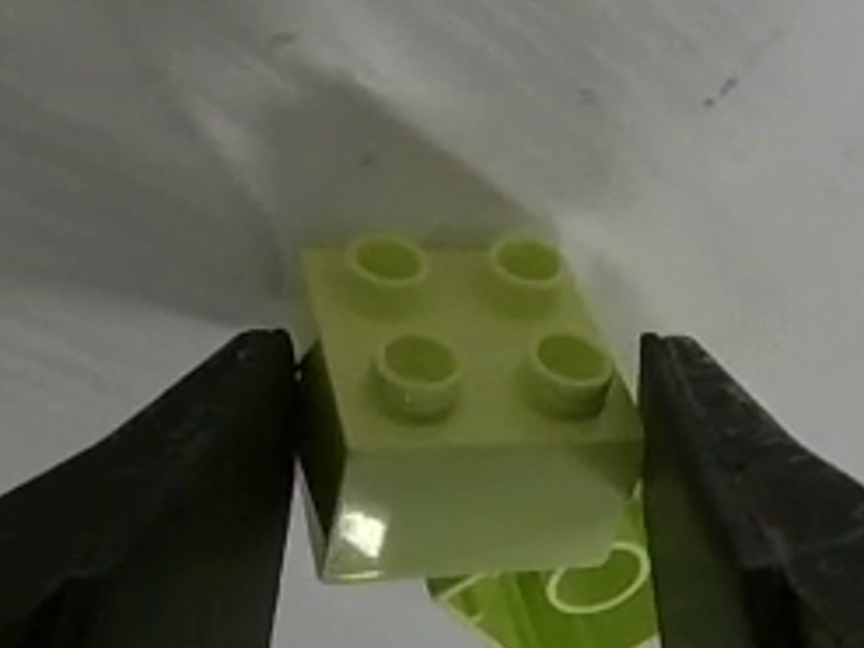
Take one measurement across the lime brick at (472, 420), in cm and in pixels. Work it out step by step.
Actual size ~ 3.6 cm
Opposite edges: (472, 246), (472, 572)
Size in pixels = 572 - 246 = 326 px
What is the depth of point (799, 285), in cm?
17.7
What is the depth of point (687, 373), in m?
0.127
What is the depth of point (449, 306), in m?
0.148
